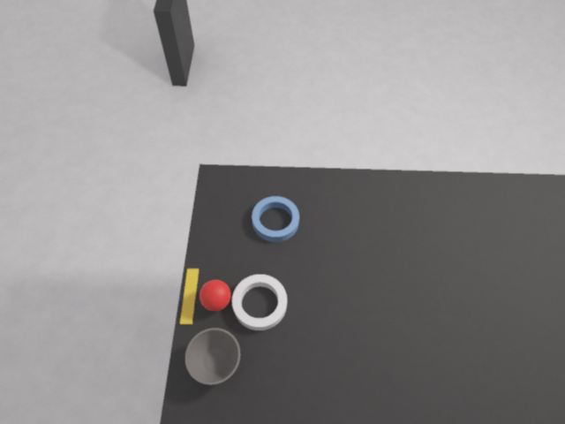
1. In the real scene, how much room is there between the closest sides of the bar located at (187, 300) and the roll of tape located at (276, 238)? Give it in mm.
150
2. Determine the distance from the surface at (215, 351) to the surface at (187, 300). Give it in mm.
119
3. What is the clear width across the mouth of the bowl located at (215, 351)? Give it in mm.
92
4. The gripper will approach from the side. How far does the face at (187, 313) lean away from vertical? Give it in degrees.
89
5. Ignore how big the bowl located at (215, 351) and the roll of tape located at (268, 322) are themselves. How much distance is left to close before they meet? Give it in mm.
41
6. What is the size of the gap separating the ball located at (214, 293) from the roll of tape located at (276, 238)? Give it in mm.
140
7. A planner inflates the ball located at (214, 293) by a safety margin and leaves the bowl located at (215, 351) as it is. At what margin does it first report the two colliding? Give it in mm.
43
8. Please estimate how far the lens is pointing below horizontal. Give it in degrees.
58
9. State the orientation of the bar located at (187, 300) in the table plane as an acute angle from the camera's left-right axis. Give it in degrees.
89
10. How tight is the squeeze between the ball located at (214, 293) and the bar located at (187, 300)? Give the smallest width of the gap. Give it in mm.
21
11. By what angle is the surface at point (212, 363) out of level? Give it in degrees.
0
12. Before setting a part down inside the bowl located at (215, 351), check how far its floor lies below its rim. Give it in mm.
43
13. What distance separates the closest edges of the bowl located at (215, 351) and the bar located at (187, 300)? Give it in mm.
52
